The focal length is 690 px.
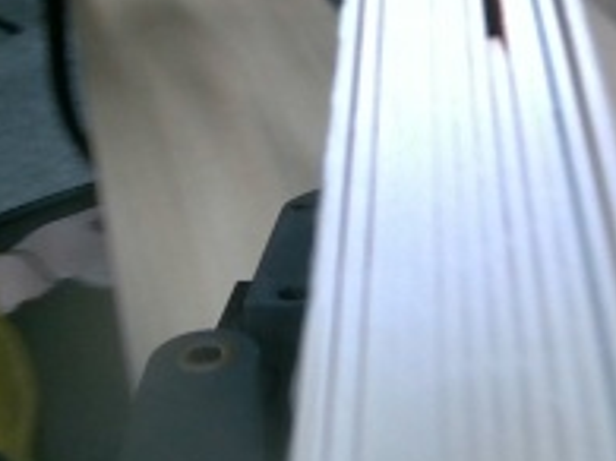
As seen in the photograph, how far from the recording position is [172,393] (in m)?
0.069

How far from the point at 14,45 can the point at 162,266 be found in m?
1.664

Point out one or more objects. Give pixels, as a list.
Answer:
- page block [462,61]

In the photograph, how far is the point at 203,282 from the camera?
19.9cm

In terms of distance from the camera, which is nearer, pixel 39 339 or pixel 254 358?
pixel 254 358

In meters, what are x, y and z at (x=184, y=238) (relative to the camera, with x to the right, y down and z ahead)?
(-0.036, 0.002, 0.210)

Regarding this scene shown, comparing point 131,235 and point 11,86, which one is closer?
point 131,235

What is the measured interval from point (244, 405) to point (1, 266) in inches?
10.30

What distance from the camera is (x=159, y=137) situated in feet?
0.789

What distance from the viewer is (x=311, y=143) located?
222 mm

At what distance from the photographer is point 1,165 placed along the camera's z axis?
4.653 feet

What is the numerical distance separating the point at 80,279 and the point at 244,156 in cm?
11.6

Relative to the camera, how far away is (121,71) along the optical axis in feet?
0.884

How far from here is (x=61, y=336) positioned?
26.8 centimetres

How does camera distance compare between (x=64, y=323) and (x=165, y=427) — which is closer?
(x=165, y=427)

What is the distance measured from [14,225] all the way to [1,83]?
51.35 inches

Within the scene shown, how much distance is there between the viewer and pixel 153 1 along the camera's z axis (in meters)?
0.295

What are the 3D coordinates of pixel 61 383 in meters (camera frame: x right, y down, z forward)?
(-0.083, 0.052, 0.248)
